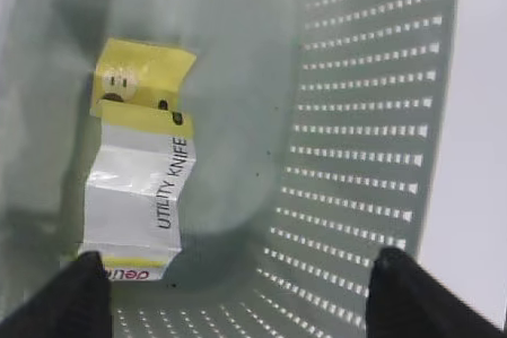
Looking down the gripper's axis, how far ahead of the tips is the waste paper @ <141, 182>?
a: 4.6 centimeters
b: 9.8 centimeters
b

Give the horizontal offset in the image from the fingertips to the waste paper @ <141, 182>.
a: 3.7 centimeters right
b: 3.7 centimeters left
b

